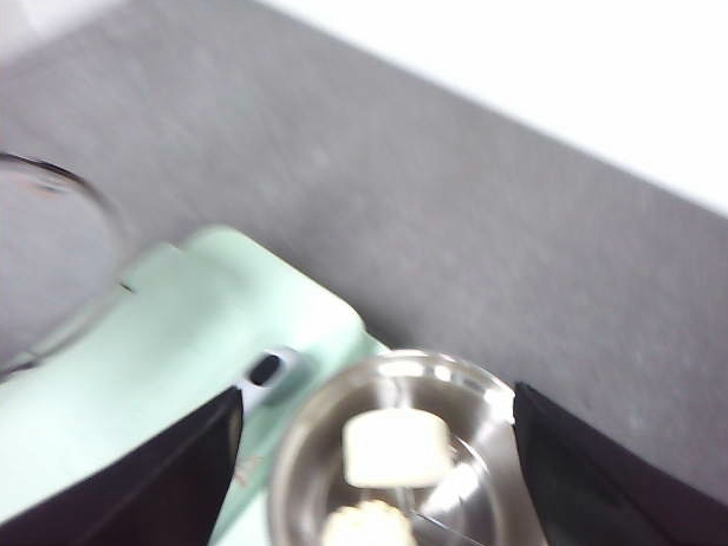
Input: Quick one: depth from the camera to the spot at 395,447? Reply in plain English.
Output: The depth is 299 millimeters.
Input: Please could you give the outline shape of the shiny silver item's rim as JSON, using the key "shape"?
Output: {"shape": "round"}
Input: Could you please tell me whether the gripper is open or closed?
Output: It is open
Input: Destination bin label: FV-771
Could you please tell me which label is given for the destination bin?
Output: The destination bin label is FV-771.
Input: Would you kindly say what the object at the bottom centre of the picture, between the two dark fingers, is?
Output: A shiny metal bowl
